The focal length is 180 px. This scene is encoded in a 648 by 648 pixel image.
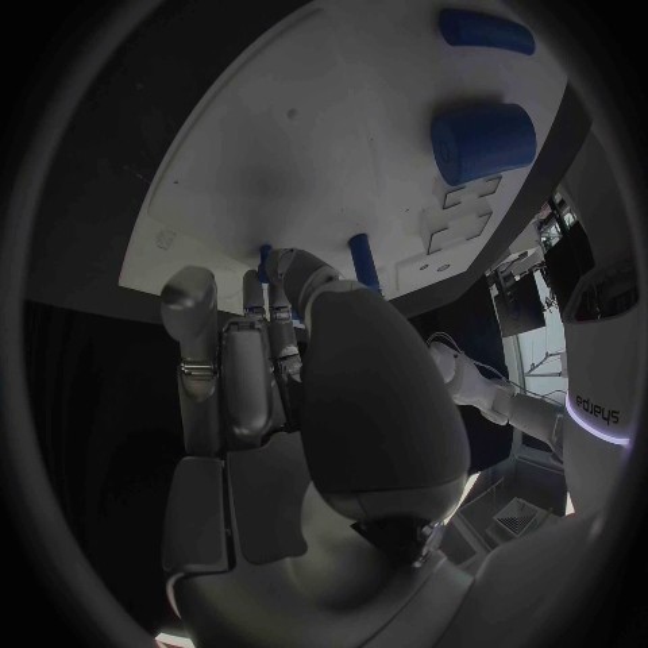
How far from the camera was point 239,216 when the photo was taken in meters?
0.089

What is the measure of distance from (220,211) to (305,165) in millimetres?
48

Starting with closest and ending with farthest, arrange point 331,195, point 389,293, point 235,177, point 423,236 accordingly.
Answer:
point 235,177 < point 331,195 < point 423,236 < point 389,293

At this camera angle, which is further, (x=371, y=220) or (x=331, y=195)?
(x=371, y=220)

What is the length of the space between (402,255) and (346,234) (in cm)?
11.2

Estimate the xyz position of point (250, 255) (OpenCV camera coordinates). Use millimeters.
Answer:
(-50, -39, 122)

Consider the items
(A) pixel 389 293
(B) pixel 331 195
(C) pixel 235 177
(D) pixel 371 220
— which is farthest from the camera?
(A) pixel 389 293

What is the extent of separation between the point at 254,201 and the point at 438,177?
12.7 cm

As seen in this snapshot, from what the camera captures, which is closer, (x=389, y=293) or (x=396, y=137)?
(x=396, y=137)

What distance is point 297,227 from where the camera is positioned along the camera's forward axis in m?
0.110

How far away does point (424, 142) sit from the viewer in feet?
0.249

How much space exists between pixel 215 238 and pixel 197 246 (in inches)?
1.24

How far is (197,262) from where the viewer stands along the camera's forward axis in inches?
4.97

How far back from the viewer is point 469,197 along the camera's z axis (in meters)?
0.103

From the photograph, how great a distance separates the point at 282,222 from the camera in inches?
4.04

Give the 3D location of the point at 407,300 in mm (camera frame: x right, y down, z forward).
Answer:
(216, -46, 418)

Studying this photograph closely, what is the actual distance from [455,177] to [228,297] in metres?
0.219

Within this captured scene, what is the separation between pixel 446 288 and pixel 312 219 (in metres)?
0.460

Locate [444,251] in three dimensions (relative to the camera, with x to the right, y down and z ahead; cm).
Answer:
(16.2, -7.4, 19.6)

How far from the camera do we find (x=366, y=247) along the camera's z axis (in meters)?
0.130

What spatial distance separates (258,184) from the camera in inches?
2.95

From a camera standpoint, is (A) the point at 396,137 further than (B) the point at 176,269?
No

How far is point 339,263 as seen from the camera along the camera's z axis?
166 millimetres
